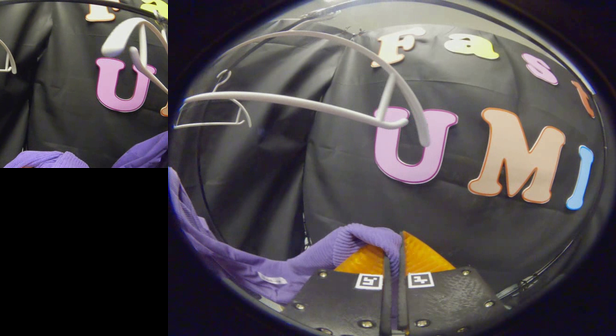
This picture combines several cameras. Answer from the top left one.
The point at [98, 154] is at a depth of 65.0 centimetres.
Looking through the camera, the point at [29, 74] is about 68.7 centimetres away.
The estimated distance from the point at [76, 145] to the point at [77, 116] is 18.3 centimetres.
